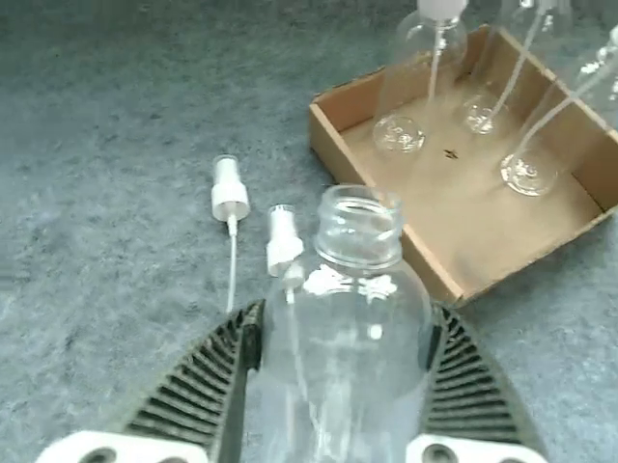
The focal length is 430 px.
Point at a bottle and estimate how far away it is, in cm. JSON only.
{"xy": [349, 317], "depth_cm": 10.8}
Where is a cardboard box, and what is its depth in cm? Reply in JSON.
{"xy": [473, 231], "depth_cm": 27.7}
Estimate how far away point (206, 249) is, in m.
0.27
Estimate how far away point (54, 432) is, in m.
0.22
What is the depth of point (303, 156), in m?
0.30
